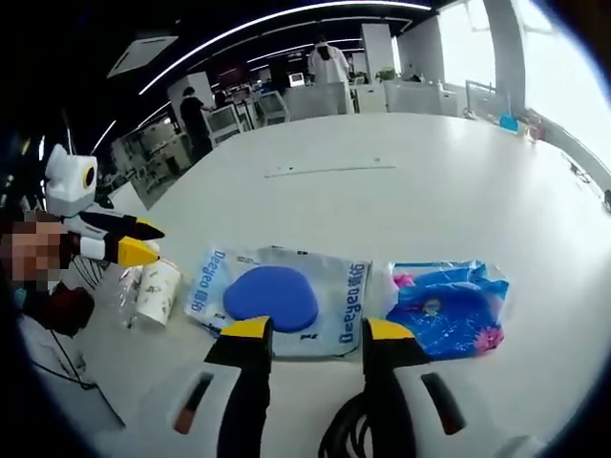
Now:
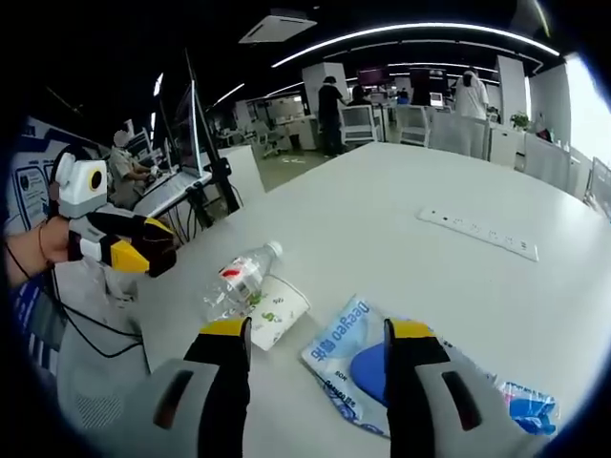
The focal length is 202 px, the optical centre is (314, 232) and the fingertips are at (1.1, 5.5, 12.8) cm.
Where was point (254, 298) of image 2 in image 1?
[139, 281]
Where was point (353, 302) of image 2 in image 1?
[210, 253]
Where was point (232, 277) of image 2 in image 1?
[126, 279]
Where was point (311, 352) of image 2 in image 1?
[191, 306]
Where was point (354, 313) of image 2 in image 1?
[213, 261]
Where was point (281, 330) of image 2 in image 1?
[165, 299]
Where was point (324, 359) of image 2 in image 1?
[202, 308]
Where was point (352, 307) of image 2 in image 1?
[210, 257]
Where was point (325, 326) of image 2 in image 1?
[192, 280]
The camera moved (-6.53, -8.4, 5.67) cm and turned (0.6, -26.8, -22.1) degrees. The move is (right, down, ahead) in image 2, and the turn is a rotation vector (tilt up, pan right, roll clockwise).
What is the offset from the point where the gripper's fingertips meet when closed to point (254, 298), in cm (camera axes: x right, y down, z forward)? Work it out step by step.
Same point in image 1: (139, 281)
Lens distortion: too large to triangulate
Depth ≈ 22.4 cm
Right of the camera ≈ -7.0 cm
Down from the camera ≈ 7.8 cm
Offset = (right, down, depth) − fingertips = (-7.0, 7.8, 22.4) − (1.1, 5.5, 12.8) = (-8.1, 2.3, 9.6) cm
If I closed now, would that point be between the fingertips? no
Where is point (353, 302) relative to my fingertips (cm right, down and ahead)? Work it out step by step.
Same point in image 1: (210, 253)
Lens distortion: too large to triangulate
Depth ≈ 22.9 cm
Right of the camera ≈ 4.8 cm
Down from the camera ≈ 8.4 cm
Offset = (right, down, depth) − fingertips = (4.8, 8.4, 22.9) − (1.1, 5.5, 12.8) = (3.7, 2.9, 10.1) cm
If I closed now, would that point be between the fingertips? no
